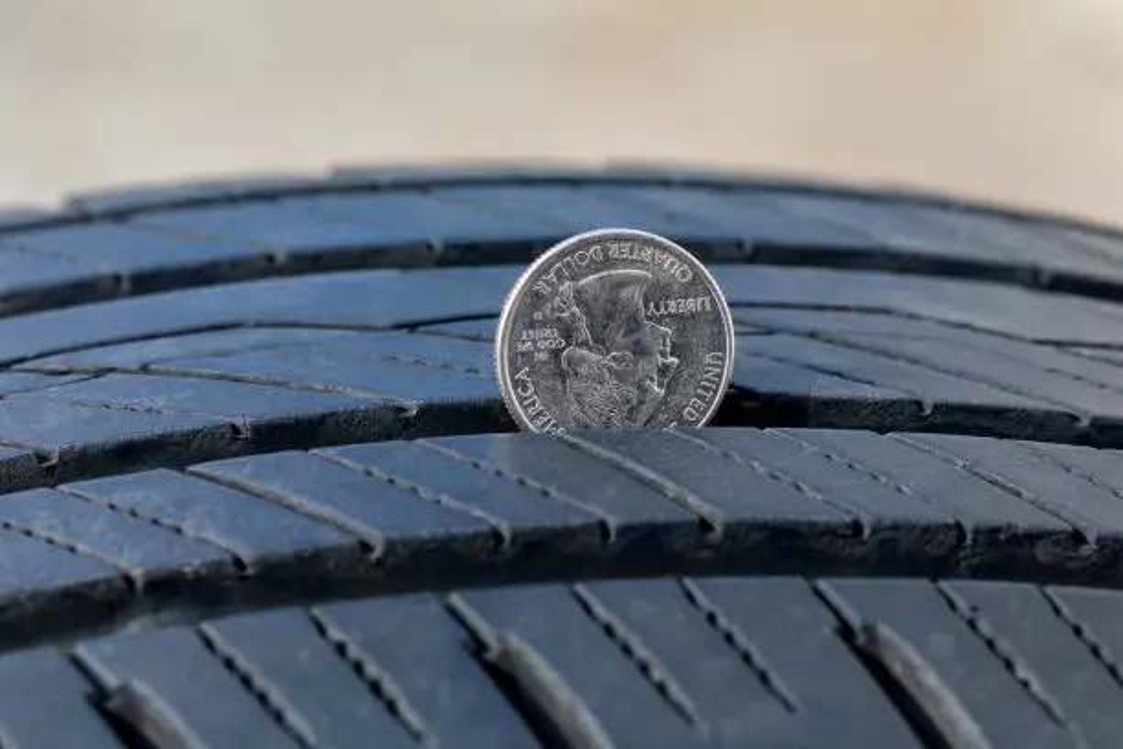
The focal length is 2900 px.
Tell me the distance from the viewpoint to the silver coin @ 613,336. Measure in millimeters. The depth is 295 millimeters.
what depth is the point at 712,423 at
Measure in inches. Its depth is about 12.2 inches.
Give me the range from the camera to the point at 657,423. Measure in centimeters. I'd estimate 30.4 centimeters.
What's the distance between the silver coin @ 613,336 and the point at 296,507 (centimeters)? Roughly 3.7 centimeters.
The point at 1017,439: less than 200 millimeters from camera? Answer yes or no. no
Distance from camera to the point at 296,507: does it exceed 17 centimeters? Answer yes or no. yes
